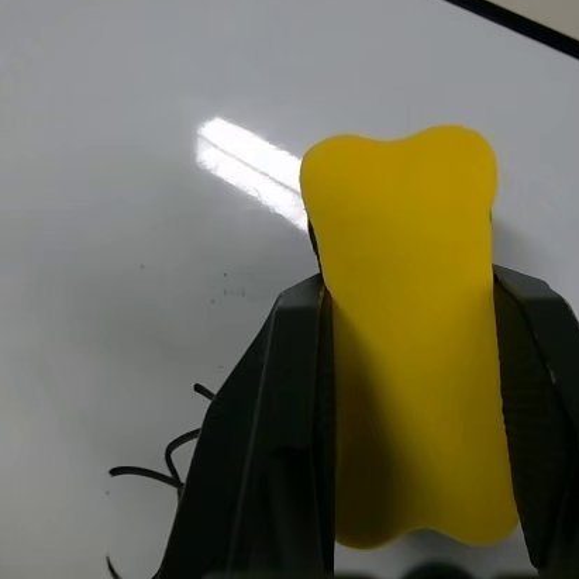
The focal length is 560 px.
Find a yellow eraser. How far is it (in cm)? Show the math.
Pixel: (397, 209)
Edge pixels: (396, 141), (420, 528)
Size in pixels = sqrt((420 - 396)^2 + (528 - 141)^2) = 388 px
True size ≈ 6.3 cm
Distance = focal length * true size / size in pixels = 560 * 6.3 / 388 = 9.1 cm
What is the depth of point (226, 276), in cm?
14.3
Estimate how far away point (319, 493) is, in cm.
6.4
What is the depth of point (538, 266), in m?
0.13
